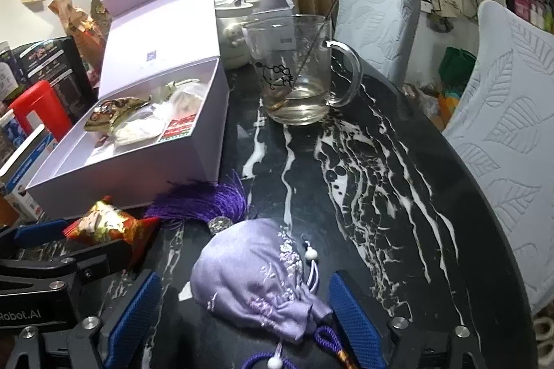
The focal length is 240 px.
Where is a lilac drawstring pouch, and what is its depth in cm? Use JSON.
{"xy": [246, 275], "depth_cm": 11.0}
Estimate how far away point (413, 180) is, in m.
0.17
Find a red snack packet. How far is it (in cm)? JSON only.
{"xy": [106, 223], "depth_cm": 15.7}
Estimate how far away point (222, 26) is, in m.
0.34
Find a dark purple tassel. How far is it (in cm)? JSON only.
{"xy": [205, 202], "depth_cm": 18.5}
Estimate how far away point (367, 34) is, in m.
0.50
